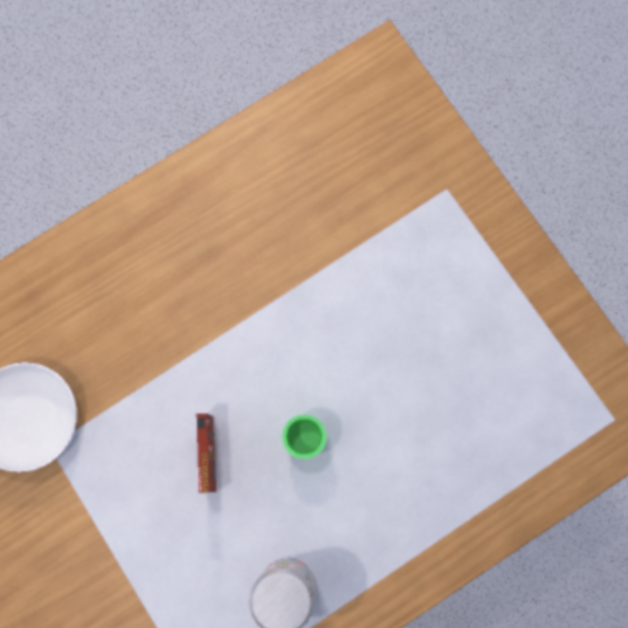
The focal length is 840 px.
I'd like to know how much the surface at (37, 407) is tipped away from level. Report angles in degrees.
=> 0°
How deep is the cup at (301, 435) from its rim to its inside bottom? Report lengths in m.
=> 0.034 m
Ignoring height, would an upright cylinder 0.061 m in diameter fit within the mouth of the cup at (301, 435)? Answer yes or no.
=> no
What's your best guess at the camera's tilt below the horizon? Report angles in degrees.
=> 79°
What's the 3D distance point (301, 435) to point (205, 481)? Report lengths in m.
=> 0.128 m
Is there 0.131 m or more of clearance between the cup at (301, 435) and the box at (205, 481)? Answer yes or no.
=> no
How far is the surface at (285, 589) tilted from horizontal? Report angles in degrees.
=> 0°
